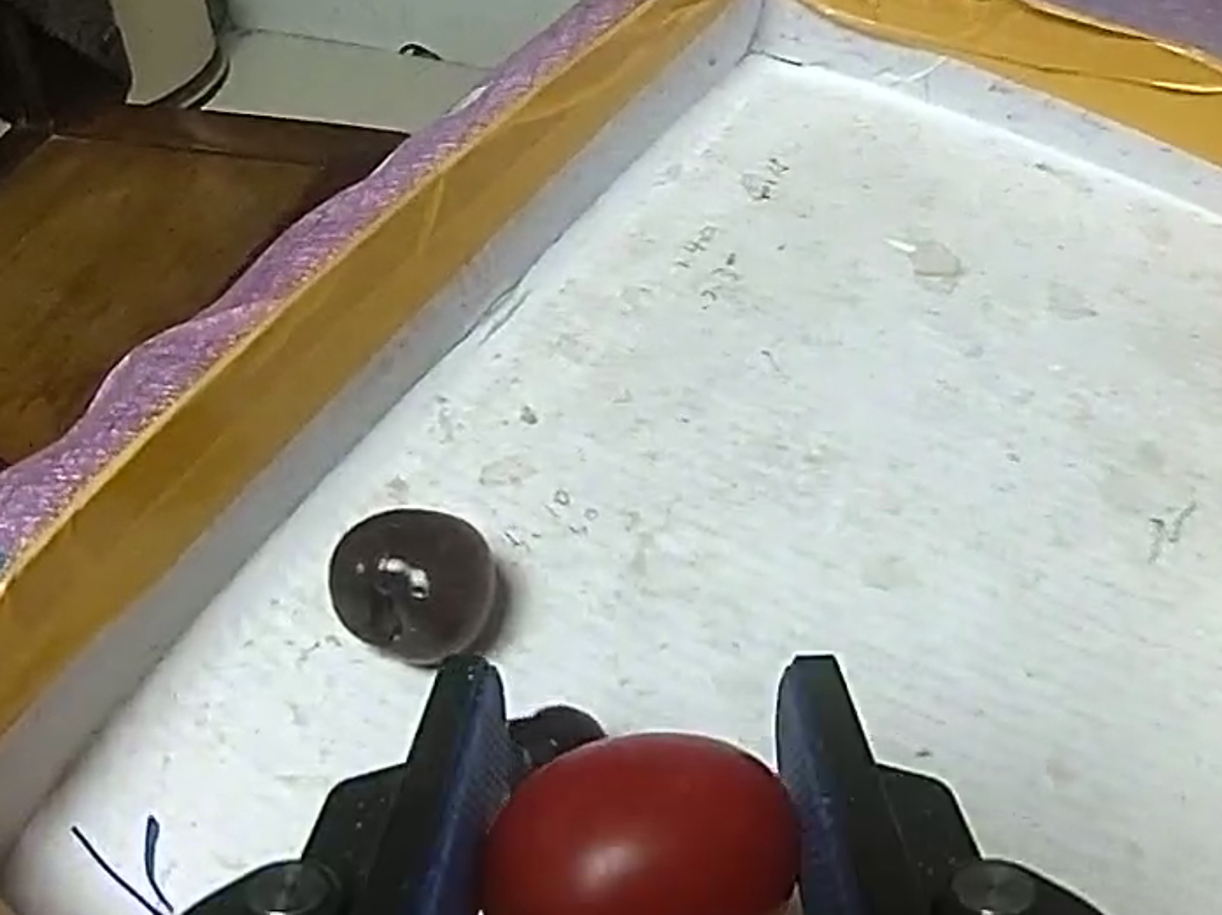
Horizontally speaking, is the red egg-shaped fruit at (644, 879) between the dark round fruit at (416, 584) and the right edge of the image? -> Yes.
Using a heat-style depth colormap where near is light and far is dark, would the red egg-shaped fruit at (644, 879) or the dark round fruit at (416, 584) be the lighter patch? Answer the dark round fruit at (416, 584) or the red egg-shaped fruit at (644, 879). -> The red egg-shaped fruit.
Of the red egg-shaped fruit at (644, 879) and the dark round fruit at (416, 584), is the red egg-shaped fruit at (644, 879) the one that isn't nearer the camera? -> No.
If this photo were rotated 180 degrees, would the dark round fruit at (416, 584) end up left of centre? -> No.
